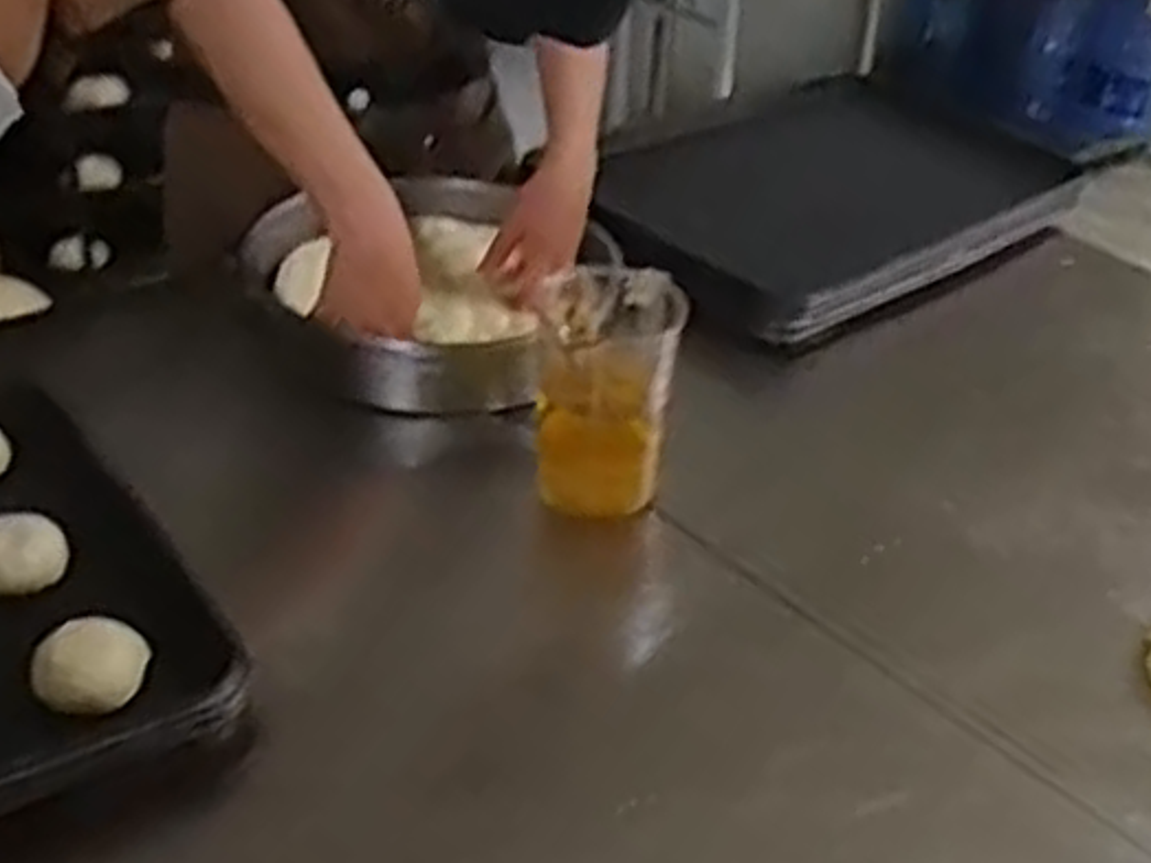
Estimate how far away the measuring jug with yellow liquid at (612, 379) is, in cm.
99.1
